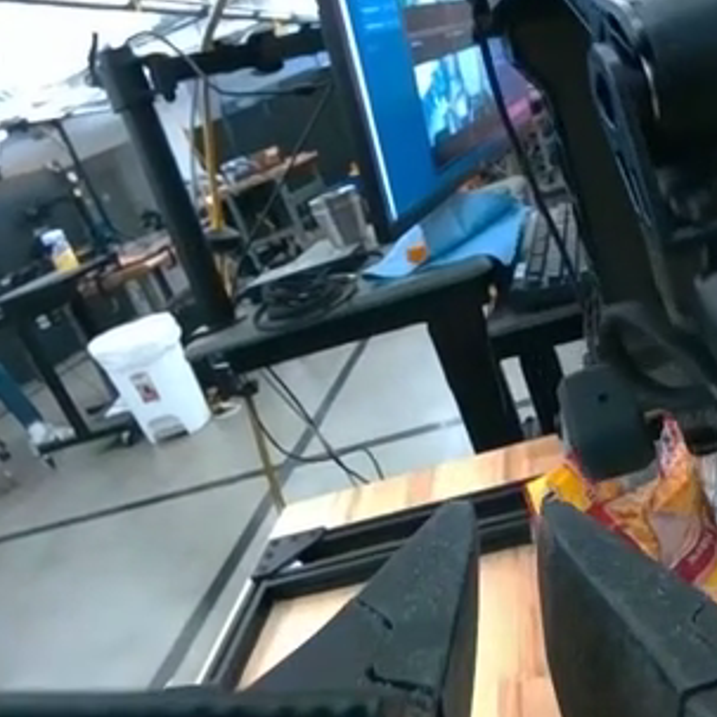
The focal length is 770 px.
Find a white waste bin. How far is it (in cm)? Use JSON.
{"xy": [138, 349], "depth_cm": 379.8}
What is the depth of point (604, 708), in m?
0.076
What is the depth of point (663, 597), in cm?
7.5
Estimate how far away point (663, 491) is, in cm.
45.7
